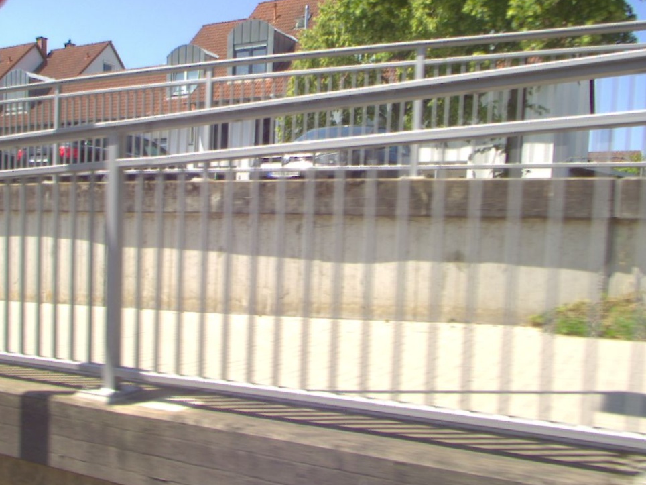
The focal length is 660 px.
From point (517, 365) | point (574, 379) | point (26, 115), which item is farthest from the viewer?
point (26, 115)

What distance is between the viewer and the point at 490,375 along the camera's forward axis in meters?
4.20

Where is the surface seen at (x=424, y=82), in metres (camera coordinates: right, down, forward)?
(0.35, -0.55, 2.43)

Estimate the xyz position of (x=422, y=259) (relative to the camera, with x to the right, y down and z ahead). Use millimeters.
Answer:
(940, 159, 6511)

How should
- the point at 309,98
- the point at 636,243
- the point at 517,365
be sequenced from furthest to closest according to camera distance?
the point at 636,243, the point at 517,365, the point at 309,98

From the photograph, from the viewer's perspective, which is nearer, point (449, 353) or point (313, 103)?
point (313, 103)

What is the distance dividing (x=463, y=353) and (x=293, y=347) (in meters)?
1.26

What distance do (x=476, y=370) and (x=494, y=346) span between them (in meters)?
0.97

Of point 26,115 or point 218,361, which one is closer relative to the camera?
point 218,361

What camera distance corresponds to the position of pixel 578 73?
2251 millimetres

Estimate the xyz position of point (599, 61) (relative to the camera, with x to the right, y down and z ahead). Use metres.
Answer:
(0.85, -0.54, 2.19)

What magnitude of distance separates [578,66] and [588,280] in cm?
428

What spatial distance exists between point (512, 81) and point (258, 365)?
100 inches

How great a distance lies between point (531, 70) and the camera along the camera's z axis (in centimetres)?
228

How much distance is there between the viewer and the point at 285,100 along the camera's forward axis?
104 inches

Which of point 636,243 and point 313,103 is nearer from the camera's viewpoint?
point 313,103

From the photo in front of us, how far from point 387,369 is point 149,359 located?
1.57m

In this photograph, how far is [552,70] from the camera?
2.26m

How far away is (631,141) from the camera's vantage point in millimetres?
6097

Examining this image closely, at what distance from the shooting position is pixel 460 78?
2.38 m

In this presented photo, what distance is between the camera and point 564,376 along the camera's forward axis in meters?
4.22

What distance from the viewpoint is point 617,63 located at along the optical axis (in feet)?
7.13

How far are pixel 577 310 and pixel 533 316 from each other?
0.37 meters
